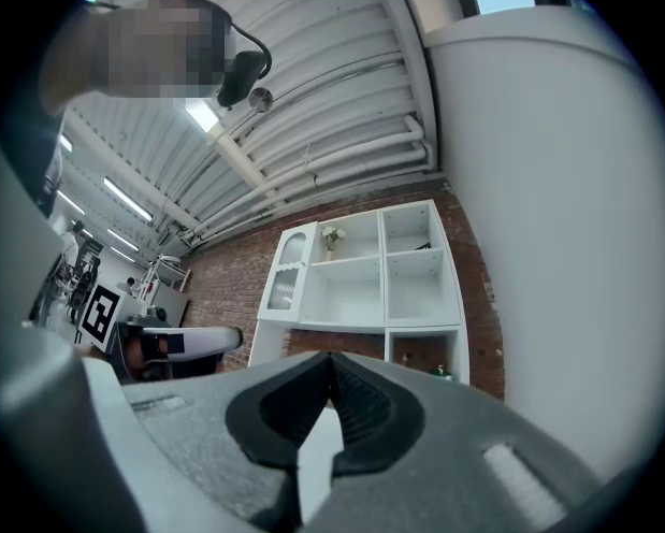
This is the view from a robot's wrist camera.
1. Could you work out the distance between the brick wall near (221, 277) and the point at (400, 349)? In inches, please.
89.0 inches
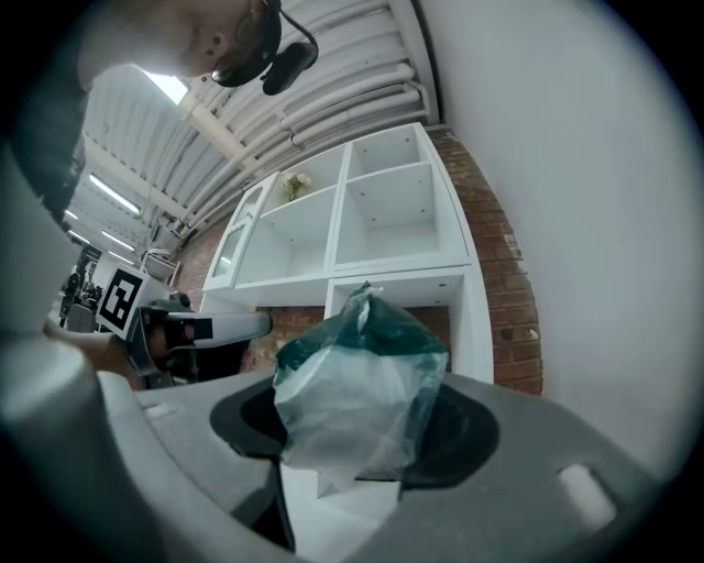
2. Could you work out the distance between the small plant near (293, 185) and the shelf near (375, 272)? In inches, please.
27.6 inches
